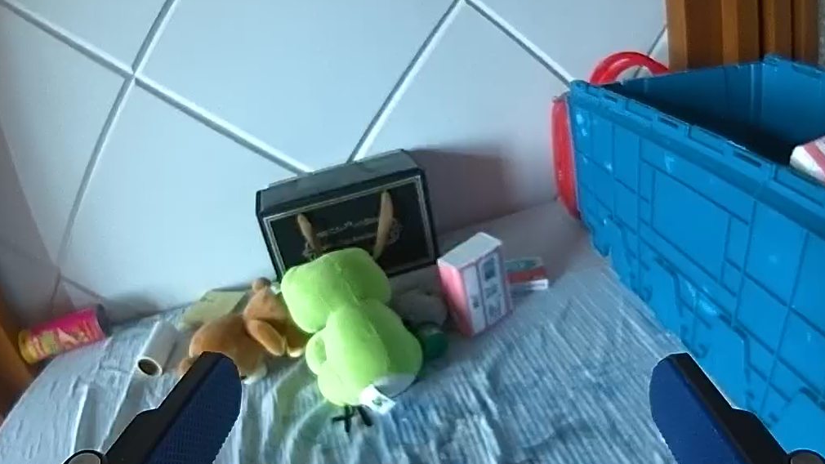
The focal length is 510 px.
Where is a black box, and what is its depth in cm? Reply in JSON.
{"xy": [346, 216], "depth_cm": 78.8}
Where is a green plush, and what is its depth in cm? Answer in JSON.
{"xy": [349, 323], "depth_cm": 58.2}
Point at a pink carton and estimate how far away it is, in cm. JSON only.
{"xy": [478, 292], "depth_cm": 67.0}
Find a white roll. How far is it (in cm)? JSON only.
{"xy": [156, 350], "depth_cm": 68.9}
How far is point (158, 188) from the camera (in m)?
0.797
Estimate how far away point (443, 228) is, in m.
1.007
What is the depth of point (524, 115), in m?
0.976
